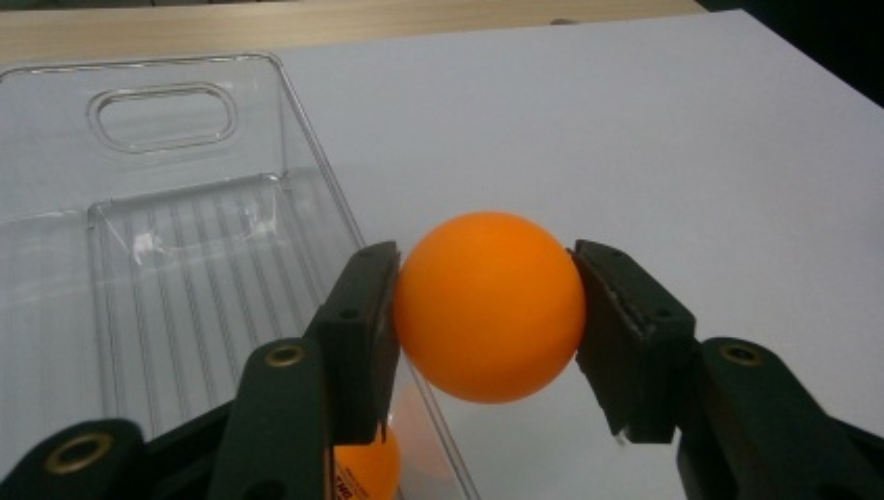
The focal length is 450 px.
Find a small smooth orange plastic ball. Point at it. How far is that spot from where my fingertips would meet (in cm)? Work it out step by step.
Where the fingertips would meet: pixel (480, 280), depth ≈ 11.4 cm
Small smooth orange plastic ball: pixel (488, 303), depth ≈ 7.6 cm
Forward = object depth − fingertip depth = 7.6 − 11.4 = -3.8 cm
Right of the fingertips ≈ -0.2 cm
Down from the fingertips ≈ 0.1 cm
Total distance = √(forward² + right² + down²) = √((-3.8)² + (-0.2)² + 0.1²) = 3.8 cm
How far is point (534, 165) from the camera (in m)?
0.302
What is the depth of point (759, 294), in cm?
27.4
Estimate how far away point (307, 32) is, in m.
0.371
